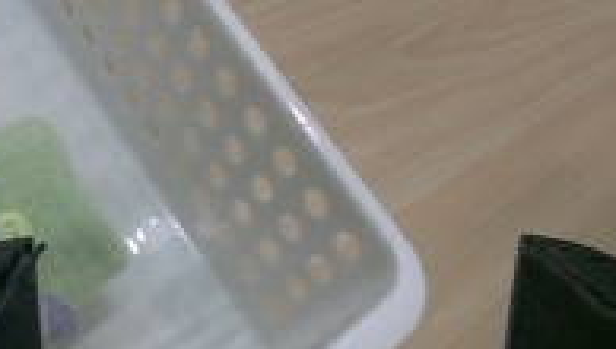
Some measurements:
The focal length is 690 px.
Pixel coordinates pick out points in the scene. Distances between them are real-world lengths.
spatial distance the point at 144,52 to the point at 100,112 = 4.4 cm
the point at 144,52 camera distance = 23.2 cm
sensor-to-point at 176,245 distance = 24.8 cm
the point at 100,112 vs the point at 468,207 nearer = the point at 100,112
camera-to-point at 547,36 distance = 41.5 cm
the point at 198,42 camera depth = 21.2 cm
